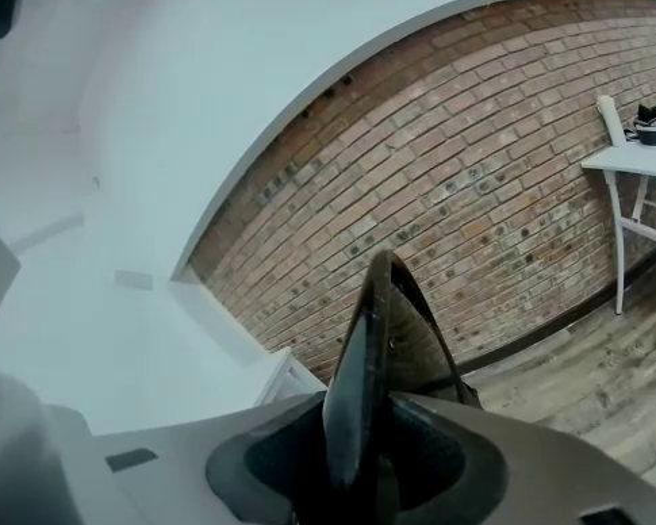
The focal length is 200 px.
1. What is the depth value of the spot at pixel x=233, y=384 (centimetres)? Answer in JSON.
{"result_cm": 91.3}
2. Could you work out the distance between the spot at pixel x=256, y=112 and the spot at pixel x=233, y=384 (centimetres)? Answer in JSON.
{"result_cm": 117.7}
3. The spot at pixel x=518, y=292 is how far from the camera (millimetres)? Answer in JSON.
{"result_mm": 634}
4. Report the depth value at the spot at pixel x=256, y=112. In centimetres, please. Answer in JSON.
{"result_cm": 59.1}
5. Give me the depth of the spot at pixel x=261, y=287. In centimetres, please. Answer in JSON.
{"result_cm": 102.6}
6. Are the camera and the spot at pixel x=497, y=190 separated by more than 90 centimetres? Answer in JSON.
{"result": false}
